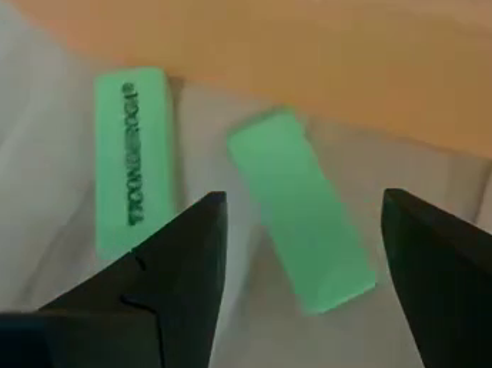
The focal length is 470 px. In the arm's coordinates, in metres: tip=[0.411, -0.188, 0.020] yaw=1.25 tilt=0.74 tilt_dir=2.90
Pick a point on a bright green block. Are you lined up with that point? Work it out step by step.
Bright green block: pixel (134, 117)
Spot straight below the gripper: (312, 233)
Offset right in the picture ≈ -0.051 m
Offset up in the picture ≈ 0.034 m
Picture right, in the arm's axes = (cos(yaw), sin(yaw)) = (cos(1.25), sin(1.25)) = (0.315, 0.949)
Picture up, in the arm's axes = (-sin(yaw), cos(yaw)) = (-0.949, 0.315)
Move = offset right × picture right + offset up × picture up = -0.051 × (0.315, 0.949) + 0.034 × (-0.949, 0.315) = (-0.048, -0.038) m
New position = tip + move = (0.411, -0.188) + (-0.048, -0.038) = (0.363, -0.226) m
Distance to move = √((-0.048)² + (-0.038)²) = 0.061 m
Lined up (within 0.02 m)? 0.061 ≥ 0.02, so no
